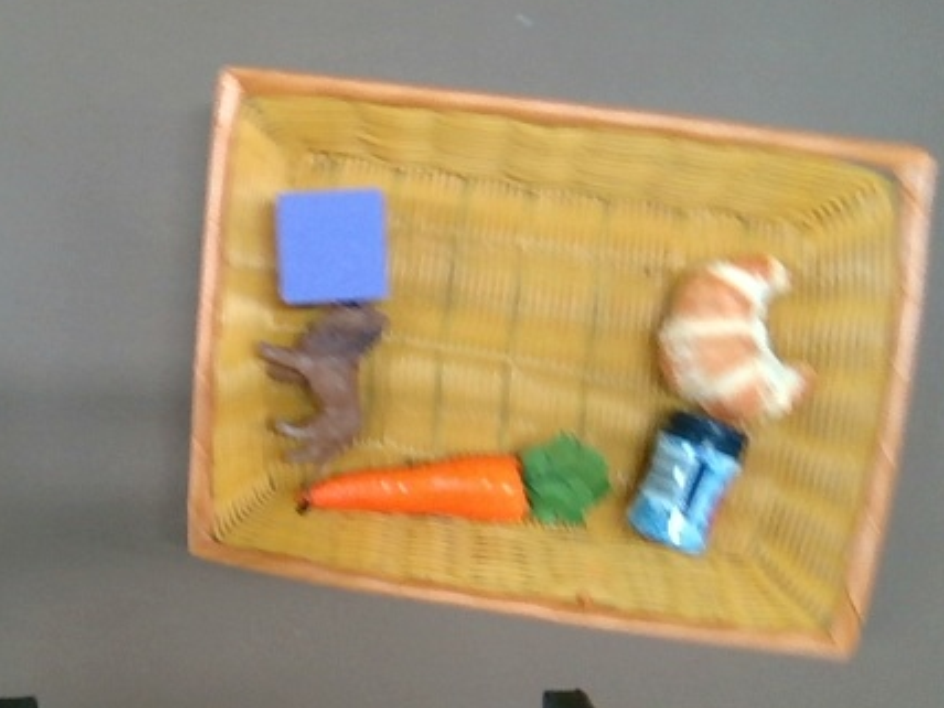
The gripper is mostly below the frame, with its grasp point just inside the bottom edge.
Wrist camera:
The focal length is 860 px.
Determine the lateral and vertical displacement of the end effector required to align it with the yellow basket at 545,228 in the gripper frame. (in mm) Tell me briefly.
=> You'd move 134mm right and 120mm up.
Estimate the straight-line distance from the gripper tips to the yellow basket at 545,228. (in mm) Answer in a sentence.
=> The gap from the gripper tips to the yellow basket at 545,228 is around 417mm.
